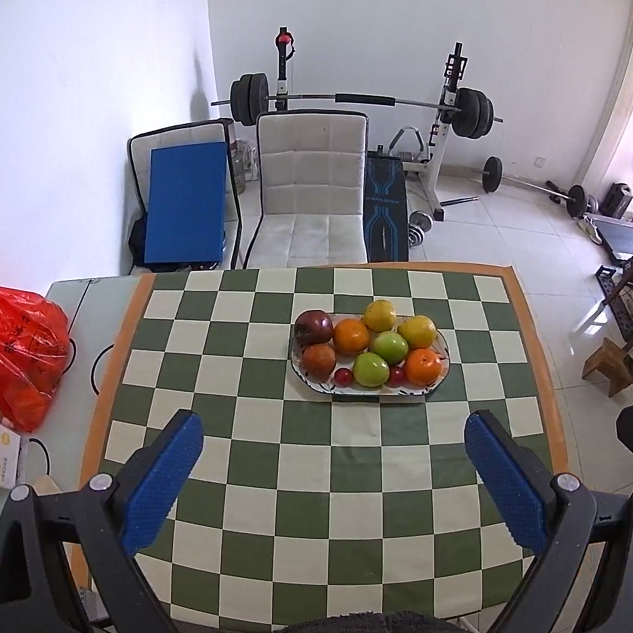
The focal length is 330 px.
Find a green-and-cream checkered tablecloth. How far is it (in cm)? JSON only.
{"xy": [329, 489], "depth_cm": 45.4}
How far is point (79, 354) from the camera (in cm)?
56.0
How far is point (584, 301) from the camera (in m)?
1.66
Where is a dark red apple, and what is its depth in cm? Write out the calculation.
Location: (313, 325)
Endpoints: (294, 331), (333, 323)
Span in pixels = √((333 - 294)² + (331 - 323)²) = 40 px
Real span ≈ 6.5 cm
Distance = focal length × real span / span in pixels = 330 × 6.5 / 40 = 53.6 cm
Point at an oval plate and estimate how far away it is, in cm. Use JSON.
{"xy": [413, 389], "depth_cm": 53.0}
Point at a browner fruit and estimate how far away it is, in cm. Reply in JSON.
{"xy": [319, 359], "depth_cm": 52.0}
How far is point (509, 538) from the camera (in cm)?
39.4
